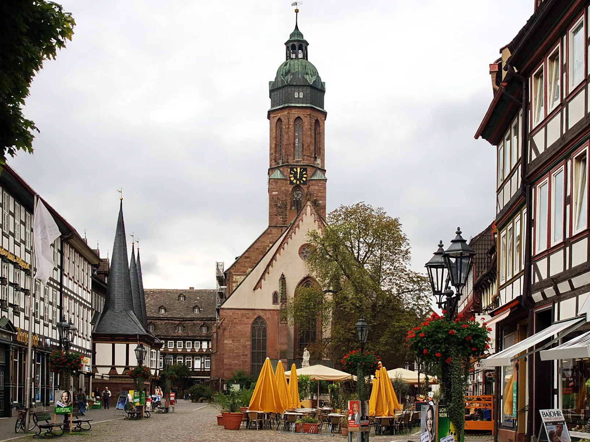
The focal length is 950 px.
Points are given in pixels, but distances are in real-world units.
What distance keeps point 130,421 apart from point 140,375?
986 centimetres

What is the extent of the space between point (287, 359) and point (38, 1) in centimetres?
6407

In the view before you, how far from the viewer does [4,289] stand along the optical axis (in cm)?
3850

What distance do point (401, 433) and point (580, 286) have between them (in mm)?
15307

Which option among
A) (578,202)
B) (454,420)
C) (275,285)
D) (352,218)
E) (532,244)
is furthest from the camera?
(275,285)

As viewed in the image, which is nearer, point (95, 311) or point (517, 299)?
point (517, 299)

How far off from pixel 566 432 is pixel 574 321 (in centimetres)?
248

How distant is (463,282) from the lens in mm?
14475

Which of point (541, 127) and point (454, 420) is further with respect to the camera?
point (541, 127)

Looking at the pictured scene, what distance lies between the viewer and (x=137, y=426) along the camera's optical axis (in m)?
33.2

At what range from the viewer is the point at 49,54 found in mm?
12310

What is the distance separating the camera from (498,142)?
2666cm

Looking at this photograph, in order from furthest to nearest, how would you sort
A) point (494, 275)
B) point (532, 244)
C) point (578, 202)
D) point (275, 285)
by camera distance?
point (275, 285), point (494, 275), point (532, 244), point (578, 202)

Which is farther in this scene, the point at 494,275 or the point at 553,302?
the point at 494,275

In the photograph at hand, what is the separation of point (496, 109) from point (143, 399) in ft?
78.1

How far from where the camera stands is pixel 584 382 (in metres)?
16.5

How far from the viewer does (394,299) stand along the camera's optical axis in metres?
56.8

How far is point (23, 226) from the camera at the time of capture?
42349 millimetres

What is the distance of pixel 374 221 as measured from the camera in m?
58.8

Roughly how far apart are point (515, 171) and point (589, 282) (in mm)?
7272

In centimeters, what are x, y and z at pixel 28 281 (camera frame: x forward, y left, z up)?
(4331, 1213, -273)

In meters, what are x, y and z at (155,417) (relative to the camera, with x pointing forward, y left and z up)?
(42.38, 6.20, -8.77)

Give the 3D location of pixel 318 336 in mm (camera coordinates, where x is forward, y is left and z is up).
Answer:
(72608, -1765, -8838)
